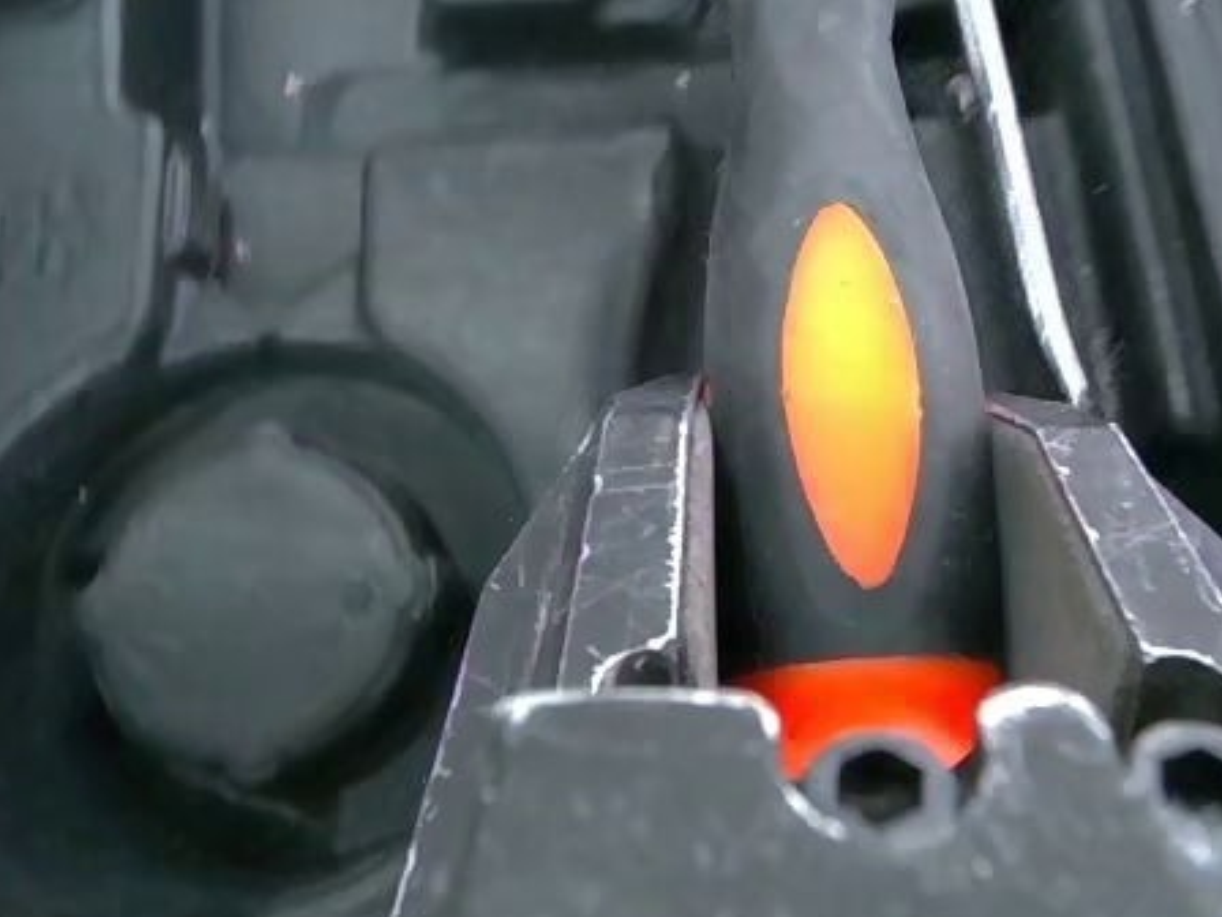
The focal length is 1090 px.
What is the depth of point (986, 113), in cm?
12.7
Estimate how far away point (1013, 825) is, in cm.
4.6
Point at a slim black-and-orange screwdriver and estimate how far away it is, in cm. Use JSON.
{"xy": [838, 342], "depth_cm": 8.4}
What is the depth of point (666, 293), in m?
0.114
